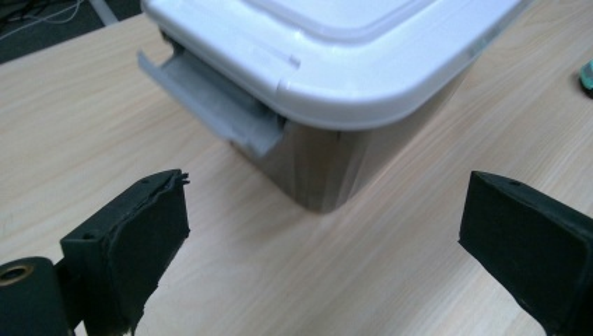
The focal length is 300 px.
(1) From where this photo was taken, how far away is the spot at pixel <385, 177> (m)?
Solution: 0.244
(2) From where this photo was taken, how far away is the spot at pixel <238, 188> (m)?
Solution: 0.239
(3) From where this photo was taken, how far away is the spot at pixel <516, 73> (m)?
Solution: 0.319
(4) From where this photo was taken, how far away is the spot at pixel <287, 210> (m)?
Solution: 0.228
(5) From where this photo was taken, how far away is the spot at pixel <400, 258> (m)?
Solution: 0.207
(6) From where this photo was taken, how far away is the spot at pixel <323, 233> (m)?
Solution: 0.217
